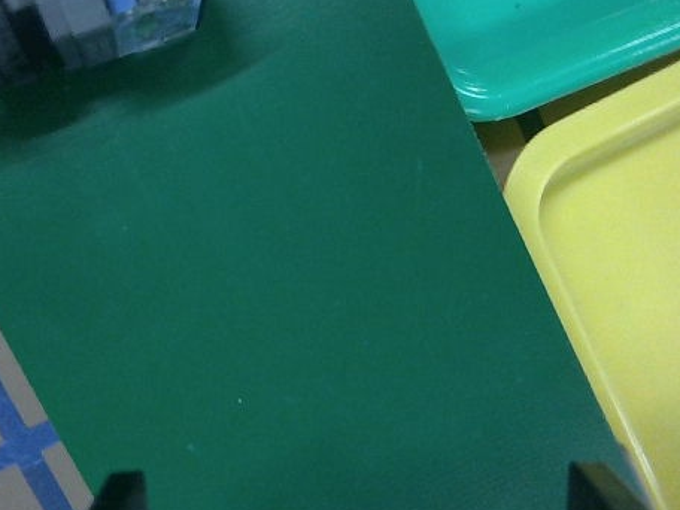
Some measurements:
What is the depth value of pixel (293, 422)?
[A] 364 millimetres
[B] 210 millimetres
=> B
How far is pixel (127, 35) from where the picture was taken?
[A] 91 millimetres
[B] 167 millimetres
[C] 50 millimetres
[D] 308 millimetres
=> B
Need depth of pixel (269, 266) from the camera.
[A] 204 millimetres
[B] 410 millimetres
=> A
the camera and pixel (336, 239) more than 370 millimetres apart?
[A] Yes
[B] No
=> B
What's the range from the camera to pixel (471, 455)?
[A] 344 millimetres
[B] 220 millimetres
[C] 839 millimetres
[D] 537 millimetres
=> B
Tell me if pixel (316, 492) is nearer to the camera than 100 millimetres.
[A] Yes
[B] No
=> B
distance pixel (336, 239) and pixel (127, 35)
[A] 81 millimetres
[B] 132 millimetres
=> A
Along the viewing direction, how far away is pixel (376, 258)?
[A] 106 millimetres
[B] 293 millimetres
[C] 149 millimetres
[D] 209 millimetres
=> D
